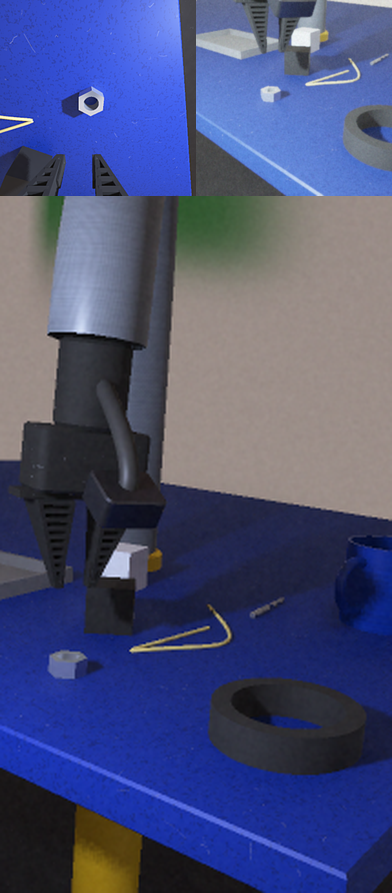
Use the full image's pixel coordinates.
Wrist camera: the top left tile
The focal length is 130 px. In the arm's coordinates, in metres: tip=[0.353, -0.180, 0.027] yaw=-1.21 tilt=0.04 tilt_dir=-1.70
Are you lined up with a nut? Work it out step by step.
Nut: pixel (93, 107)
Where the gripper would land: (80, 116)
Offset right in the picture ~ 0.015 m
Offset up in the picture ~ 0.016 m
Picture right, in the arm's axes = (cos(yaw), sin(yaw)) = (cos(-1.21), sin(-1.21)) = (0.353, -0.936)
Picture up, in the arm's axes = (-sin(yaw), cos(yaw)) = (0.936, 0.353)
Move = offset right * picture right + offset up * picture up = 0.015 * (0.353, -0.936) + 0.016 * (0.936, 0.353) = (0.020, -0.008) m
Target = tip + move = (0.353, -0.180) + (0.020, -0.008) = (0.373, -0.188) m
Length of the move = sqrt(0.020**2 + (-0.008)**2) = 0.022 m
Lined up (within 0.02 m)? 0.022 >= 0.02, so no
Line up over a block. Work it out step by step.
Block: pixel (22, 171)
Where the gripper would land: (80, 116)
Offset right in the picture ~ -0.069 m
Offset up in the picture ~ -0.052 m
Picture right, in the arm's axes = (cos(yaw), sin(yaw)) = (cos(-1.21), sin(-1.21)) = (0.353, -0.936)
Picture up, in the arm's axes = (-sin(yaw), cos(yaw)) = (0.936, 0.353)
Move = offset right * picture right + offset up * picture up = -0.069 * (0.353, -0.936) + (-0.052) * (0.936, 0.353) = (-0.073, 0.046) m
Target = tip + move = (0.353, -0.180) + (-0.073, 0.046) = (0.280, -0.134) m
Length of the move = sqrt((-0.073)**2 + 0.046**2) = 0.086 m
Lined up to begin with (within 0.02 m)? 0.086 >= 0.02, so no
